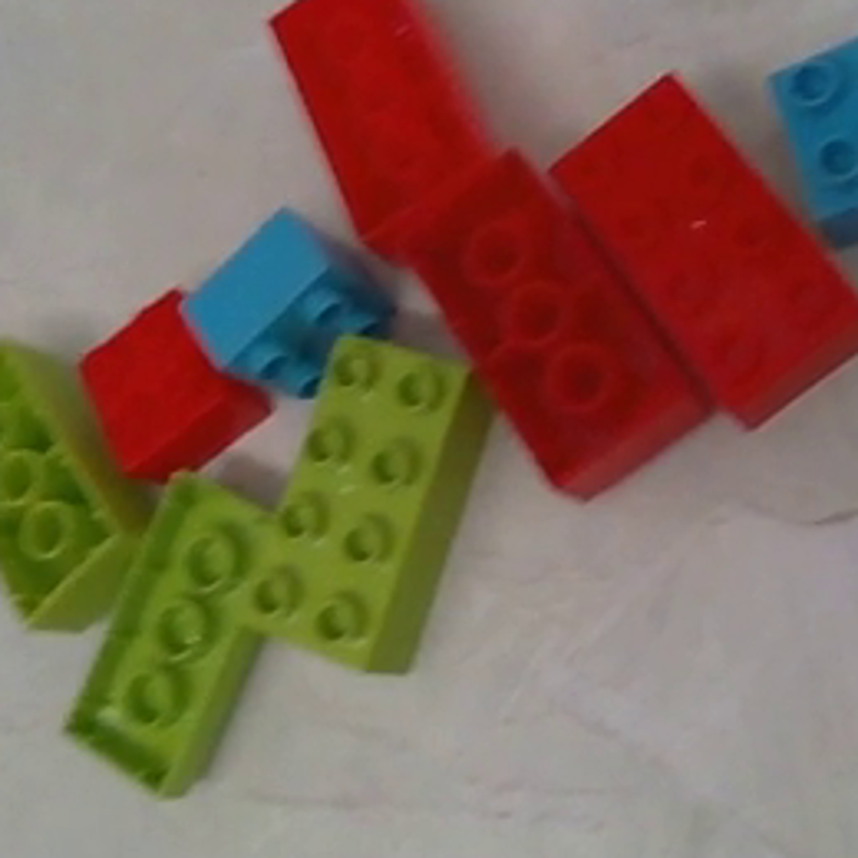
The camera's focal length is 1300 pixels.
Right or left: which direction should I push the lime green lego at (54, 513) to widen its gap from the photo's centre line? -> left
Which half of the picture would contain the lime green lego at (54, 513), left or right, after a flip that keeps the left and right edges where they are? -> left
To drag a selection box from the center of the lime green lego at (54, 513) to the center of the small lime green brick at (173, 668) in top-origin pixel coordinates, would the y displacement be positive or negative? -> positive
